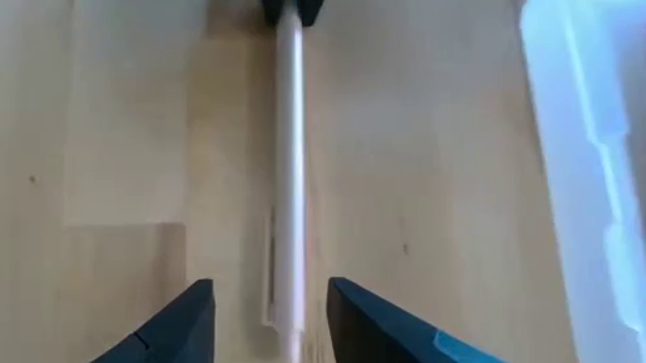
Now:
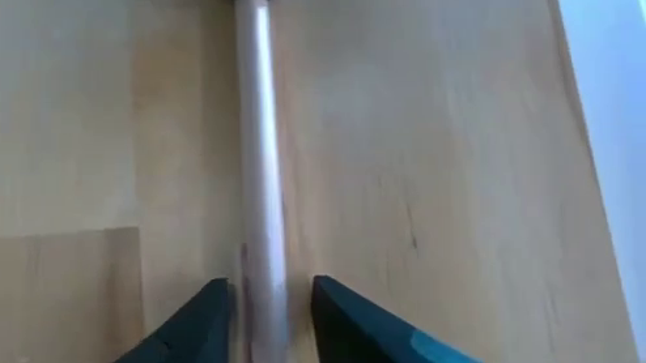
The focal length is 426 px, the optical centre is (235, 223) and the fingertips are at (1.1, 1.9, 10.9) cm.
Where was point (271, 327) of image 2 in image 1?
[290, 294]
